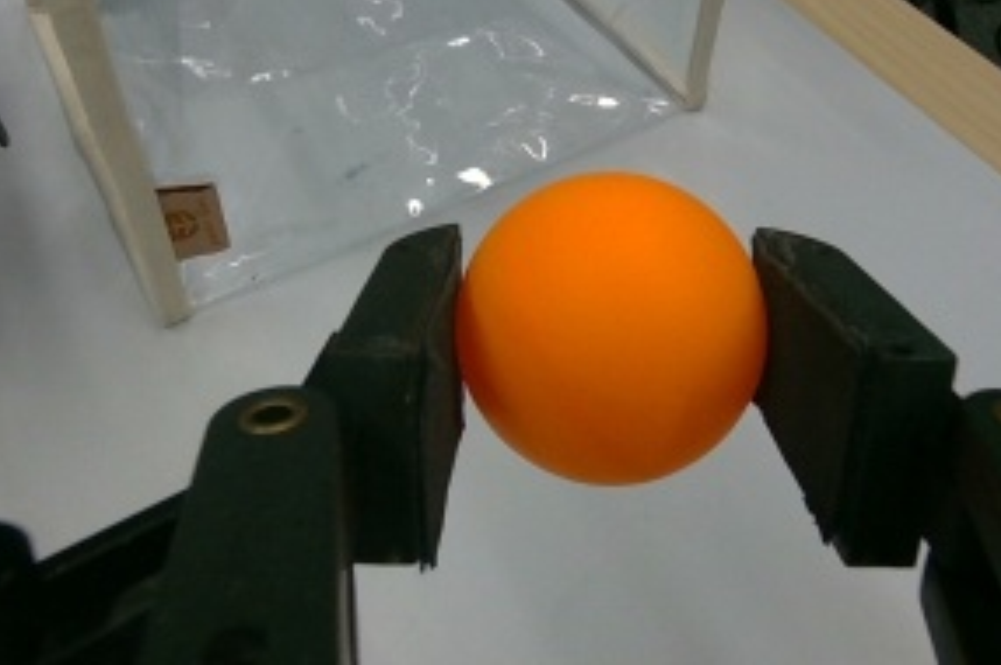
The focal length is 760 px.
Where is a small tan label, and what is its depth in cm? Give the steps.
Pixel: (194, 201)
Endpoints: (165, 225), (223, 212)
Apparent span = sqrt((223 - 165)^2 + (225 - 212)^2) = 59 px
True span: about 1.8 cm
Depth = focal length * true span / apparent span = 760 * 1.8 / 59 = 23.2 cm
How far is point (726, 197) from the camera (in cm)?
33.0
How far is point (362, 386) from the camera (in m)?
0.07
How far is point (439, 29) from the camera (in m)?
0.38
